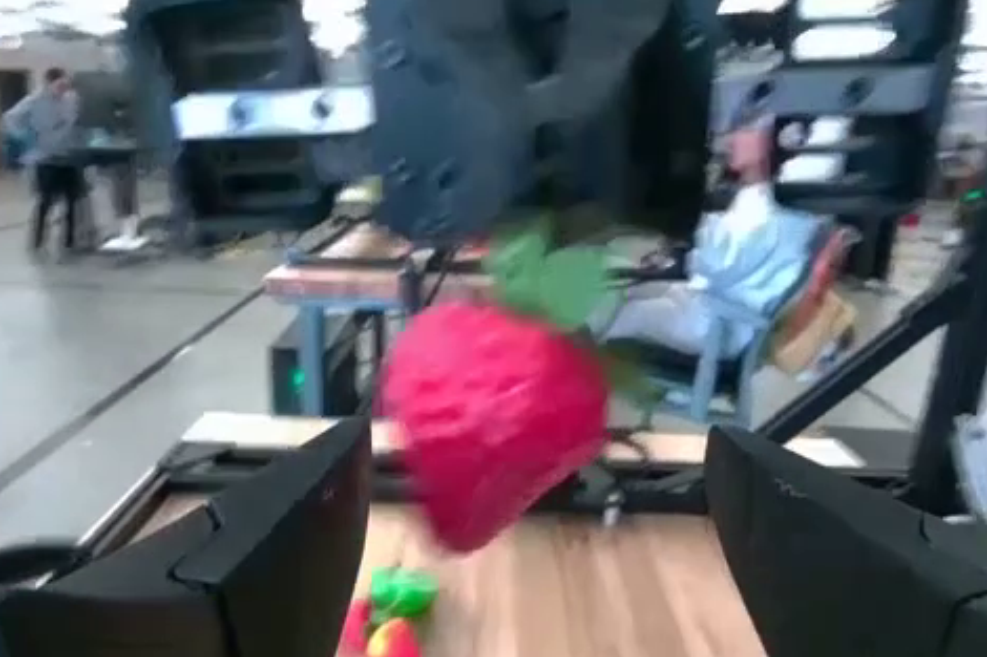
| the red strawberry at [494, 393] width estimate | 0.028m |
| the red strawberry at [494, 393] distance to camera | 0.087m |
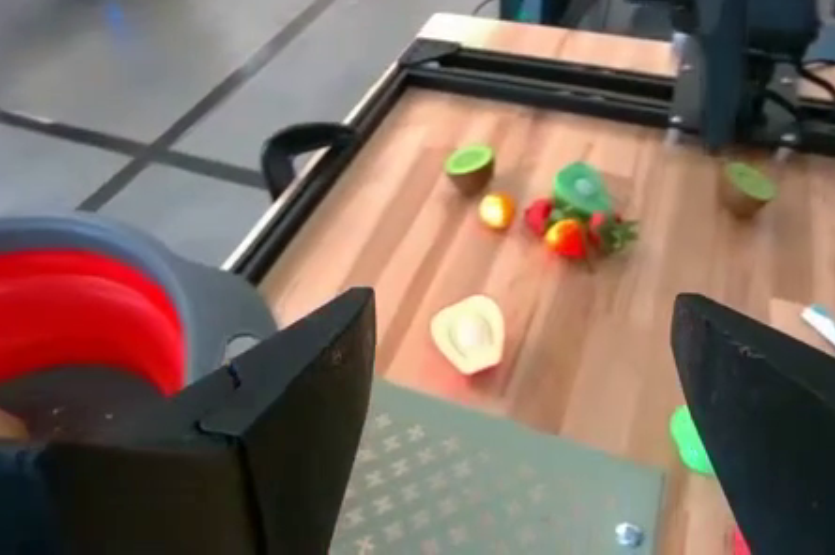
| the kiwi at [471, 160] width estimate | 0.044m |
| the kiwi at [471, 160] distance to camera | 0.574m |
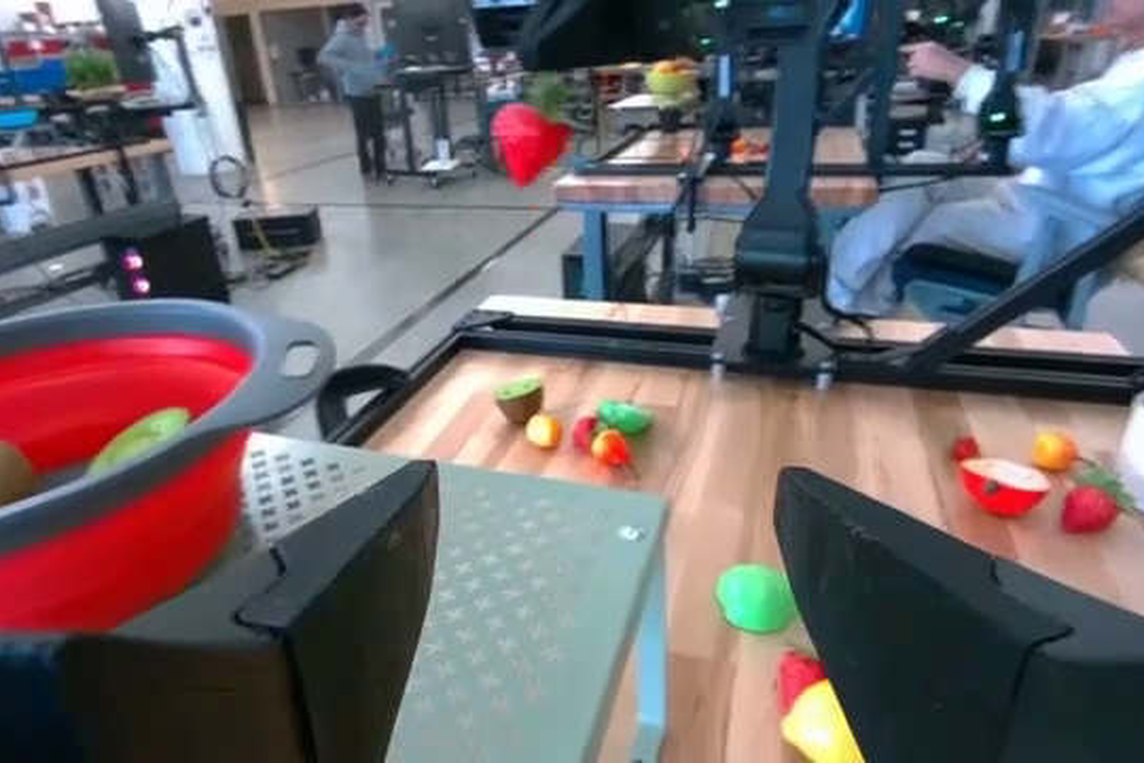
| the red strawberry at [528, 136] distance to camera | 0.293m |
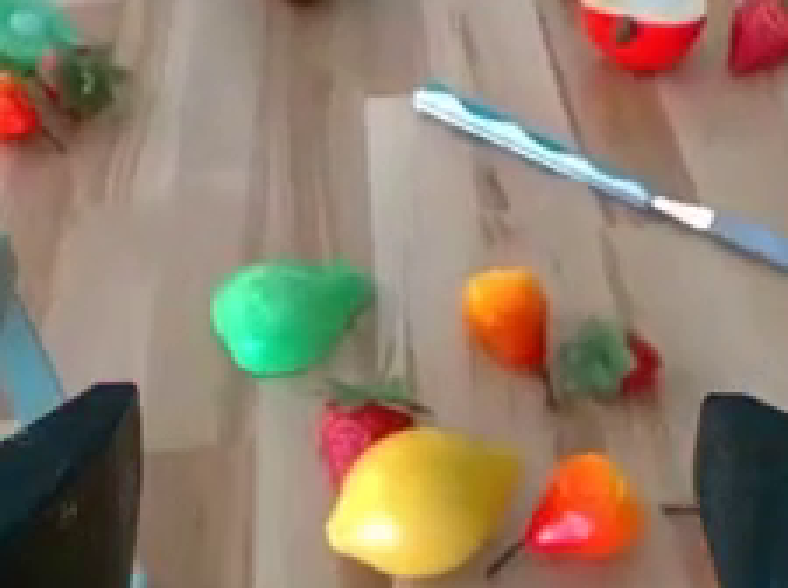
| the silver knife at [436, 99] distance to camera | 0.509m |
